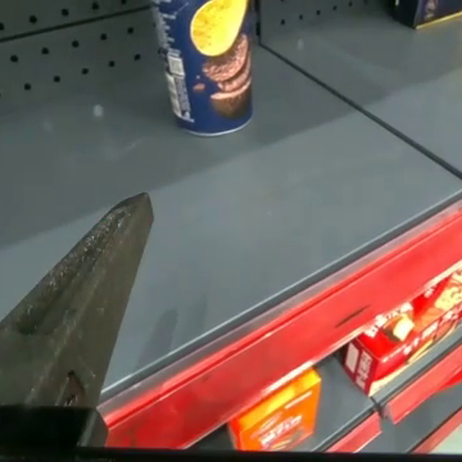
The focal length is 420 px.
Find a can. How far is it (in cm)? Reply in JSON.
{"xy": [202, 26], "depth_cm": 25.0}
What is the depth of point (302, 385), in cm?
45.5
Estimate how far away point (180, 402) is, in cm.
20.2
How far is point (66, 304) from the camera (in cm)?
8.5
